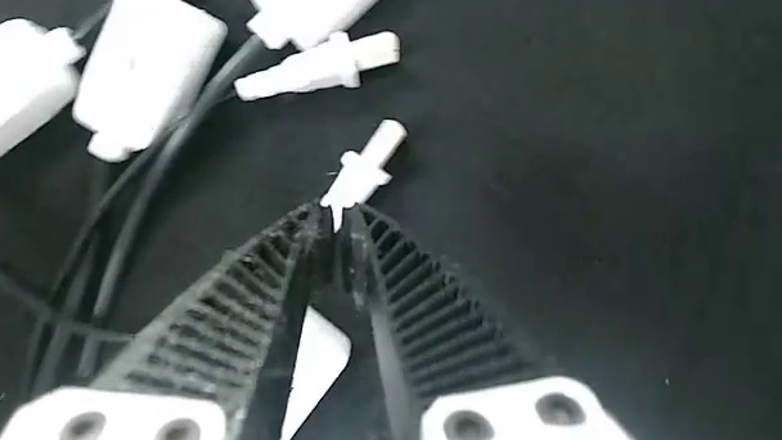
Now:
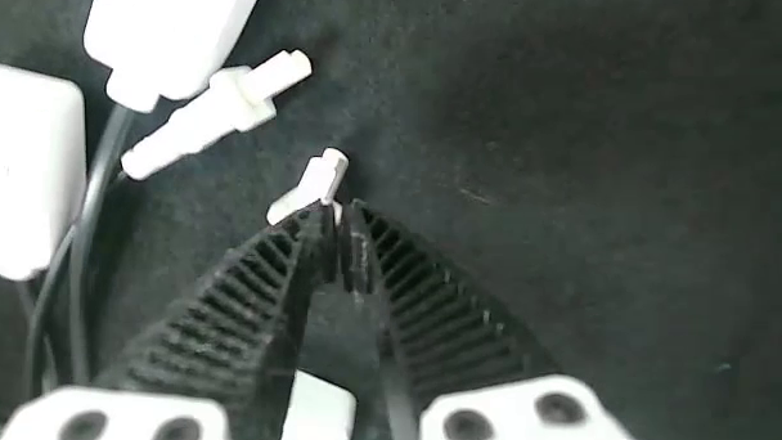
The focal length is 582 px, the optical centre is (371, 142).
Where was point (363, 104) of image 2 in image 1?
[429, 100]
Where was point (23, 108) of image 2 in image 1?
[189, 19]
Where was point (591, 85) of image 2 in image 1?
[600, 128]
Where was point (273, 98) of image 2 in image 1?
[360, 72]
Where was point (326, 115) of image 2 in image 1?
[399, 100]
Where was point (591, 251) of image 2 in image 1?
[579, 262]
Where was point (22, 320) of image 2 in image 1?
[84, 210]
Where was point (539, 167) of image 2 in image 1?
[551, 182]
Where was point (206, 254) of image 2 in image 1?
[266, 188]
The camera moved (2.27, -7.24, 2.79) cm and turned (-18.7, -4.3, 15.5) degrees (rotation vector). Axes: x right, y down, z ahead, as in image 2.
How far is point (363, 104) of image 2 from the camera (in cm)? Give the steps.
In image 1: (429, 100)
Lens distortion: small
Corrected for the turn = (429, 100) rotated by (18.7, 4.3, -15.5) degrees = (438, -124)
Shift in y = -124 - 104 = -228 px
Pixels from centre = -124 - 142 = -266 px
Depth = (focal length * move down - pixels from centre * move ahead) / shift = (582 * (-7.24) - (-266) * 2.79) / (-228) = (-4213.68 - (-742.14)) / (-228) = -3471.54 / (-228) = 15.2 cm
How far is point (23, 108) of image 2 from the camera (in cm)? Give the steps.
In image 1: (189, 19)
Lens distortion: small
Corrected for the turn = (189, 19) rotated by (18.7, 4.3, -15.5) degrees = (162, -138)
Shift in y = -138 - 108 = -246 px
Pixels from centre = -138 - 142 = -280 px
Depth = (focal length * move down - pixels from centre * move ahead) / shift = (582 * (-7.24) - (-280) * 2.79) / (-246) = (-4213.68 - (-781.2)) / (-246) = -3432.48 / (-246) = 14.0 cm
